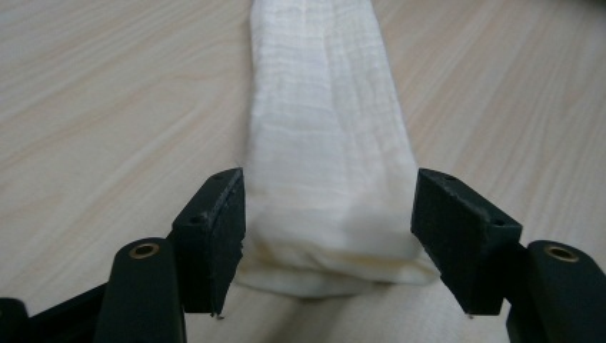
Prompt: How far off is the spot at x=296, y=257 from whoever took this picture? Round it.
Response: Approx. 13 centimetres

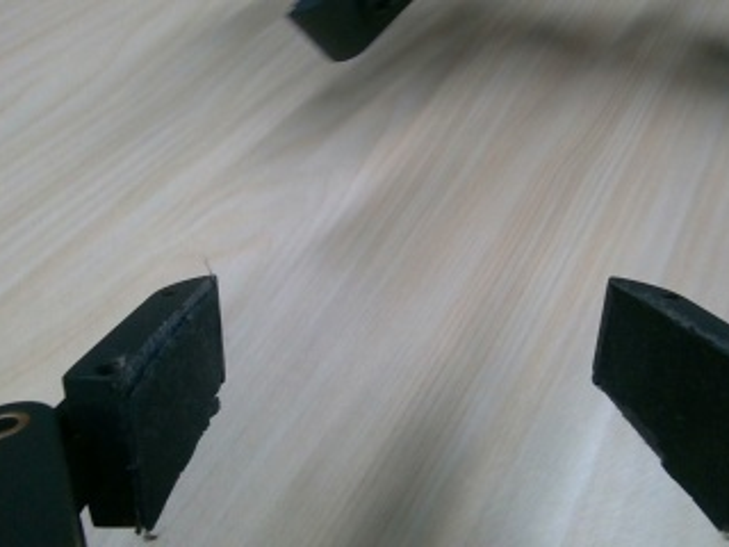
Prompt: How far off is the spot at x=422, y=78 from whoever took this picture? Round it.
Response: Approx. 23 centimetres

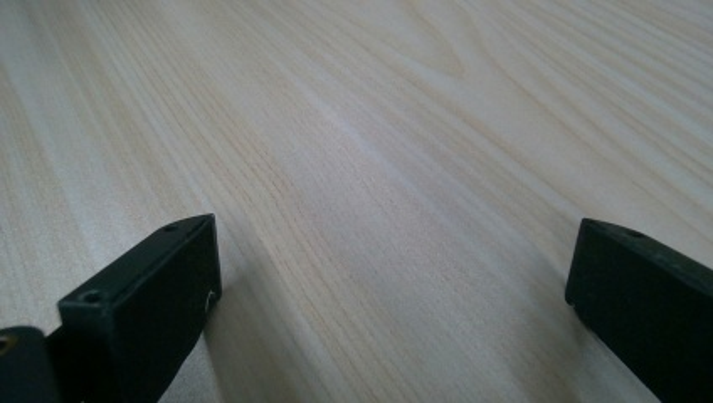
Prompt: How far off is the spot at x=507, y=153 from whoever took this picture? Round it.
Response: Approx. 12 centimetres

